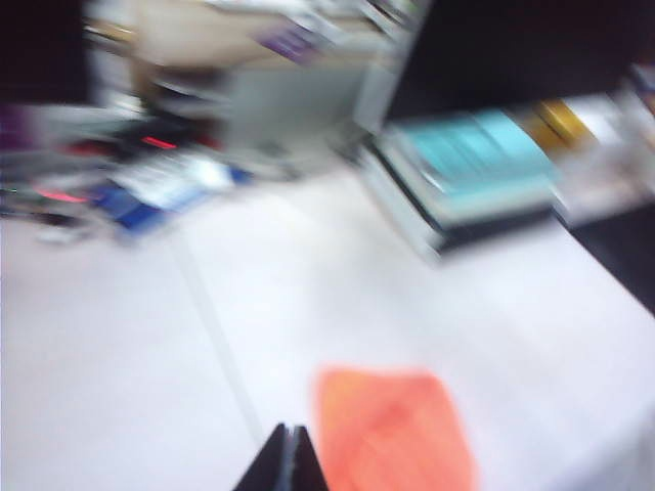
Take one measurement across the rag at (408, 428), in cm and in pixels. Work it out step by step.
Real size ~ 17.0 cm
Edge pixels: (317, 428), (464, 428)
Apparent size = 464 - 317 = 147 px
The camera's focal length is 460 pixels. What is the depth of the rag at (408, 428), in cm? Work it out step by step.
Distance = focal length * real size / apparent size = 460 * 17.0 / 147 = 53.2 cm
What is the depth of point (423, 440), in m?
0.510
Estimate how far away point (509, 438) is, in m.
0.538
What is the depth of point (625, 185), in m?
0.986
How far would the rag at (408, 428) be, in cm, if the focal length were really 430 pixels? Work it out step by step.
Distance = focal length * real size / apparent size = 430 * 17.0 / 147 = 49.7 cm
